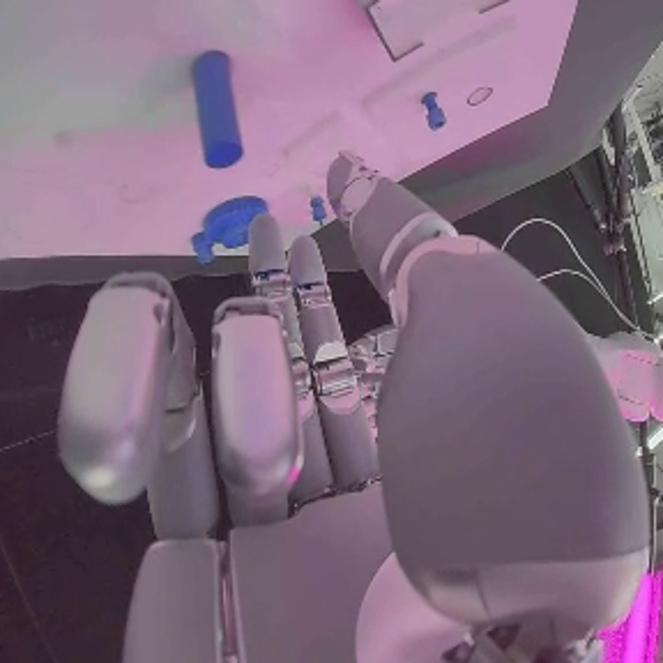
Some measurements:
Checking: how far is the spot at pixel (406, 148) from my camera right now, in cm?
26.1cm
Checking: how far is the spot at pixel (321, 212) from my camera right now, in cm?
28.4cm
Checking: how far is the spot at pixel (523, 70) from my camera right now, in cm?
18.1cm
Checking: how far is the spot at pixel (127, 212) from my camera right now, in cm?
20.3cm
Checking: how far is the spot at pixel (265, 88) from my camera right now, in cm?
15.0cm
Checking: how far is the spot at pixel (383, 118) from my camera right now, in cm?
20.5cm
